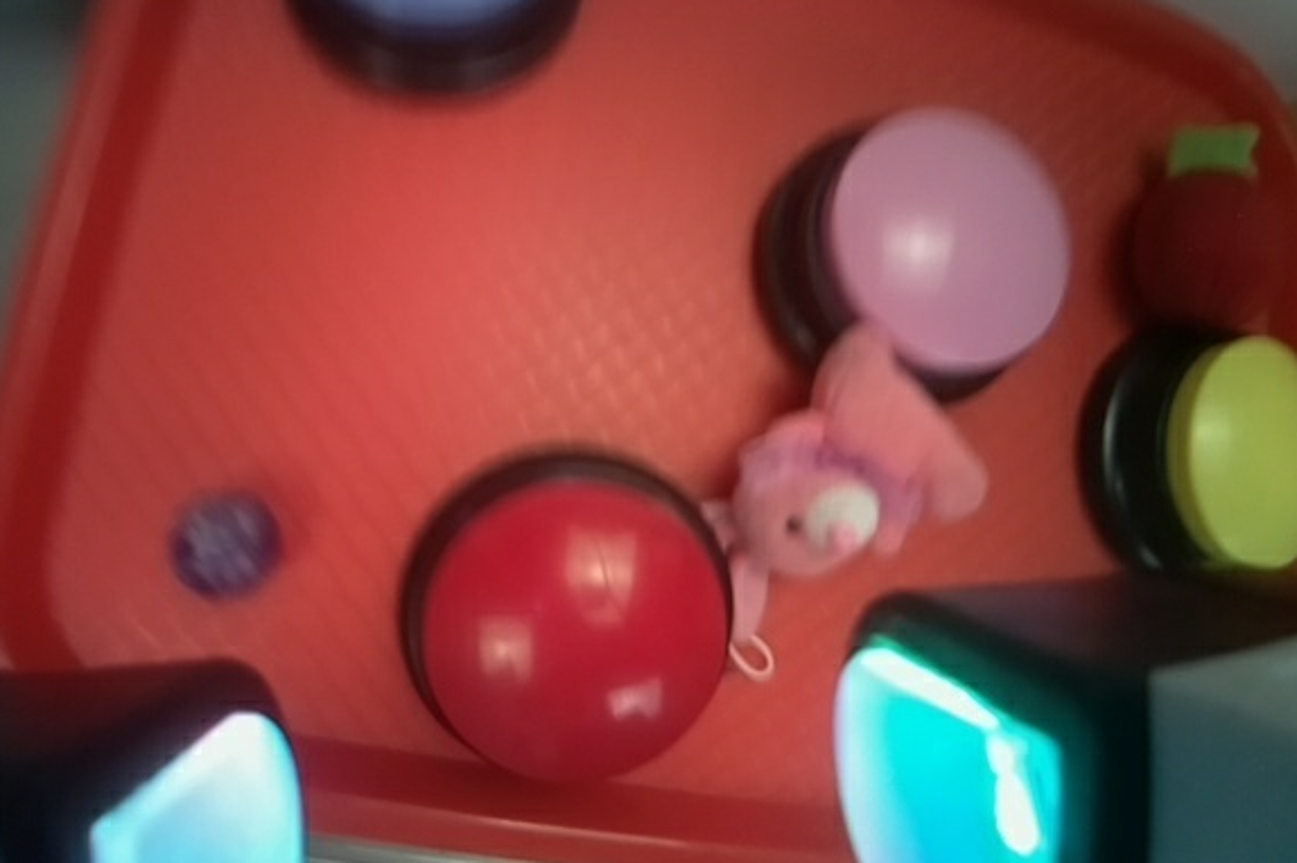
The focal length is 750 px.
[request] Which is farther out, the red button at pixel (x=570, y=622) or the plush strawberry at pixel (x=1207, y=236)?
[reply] The plush strawberry.
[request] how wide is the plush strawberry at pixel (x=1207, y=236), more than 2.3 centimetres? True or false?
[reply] True.
